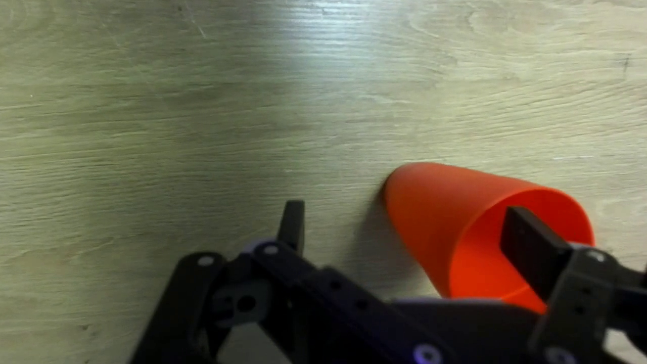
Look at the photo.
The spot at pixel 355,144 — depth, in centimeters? Somewhere near 29.6 centimeters.
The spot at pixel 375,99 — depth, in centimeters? Close to 29.2 centimeters.
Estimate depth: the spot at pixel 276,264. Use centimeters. The spot at pixel 276,264 sits about 10.9 centimeters away.
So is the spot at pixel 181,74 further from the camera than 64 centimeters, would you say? no
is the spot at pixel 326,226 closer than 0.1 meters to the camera no
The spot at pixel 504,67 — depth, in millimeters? Roughly 308 millimeters from the viewpoint.
